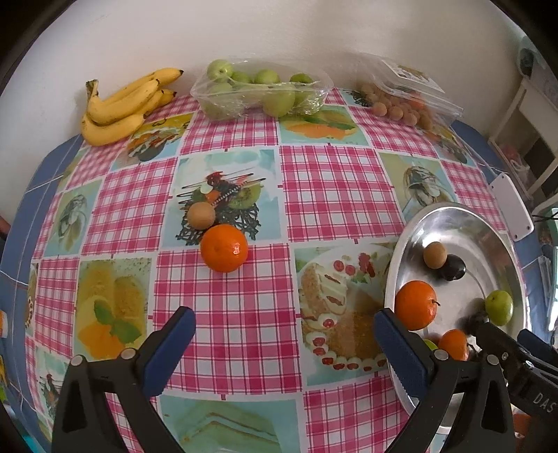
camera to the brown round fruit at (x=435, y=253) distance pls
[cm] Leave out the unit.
16.5

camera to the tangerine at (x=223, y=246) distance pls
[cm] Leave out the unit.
15.0

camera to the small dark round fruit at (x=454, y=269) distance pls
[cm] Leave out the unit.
15.7

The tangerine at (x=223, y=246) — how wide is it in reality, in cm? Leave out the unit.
3.6

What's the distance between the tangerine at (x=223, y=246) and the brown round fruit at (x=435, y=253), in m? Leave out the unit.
0.186

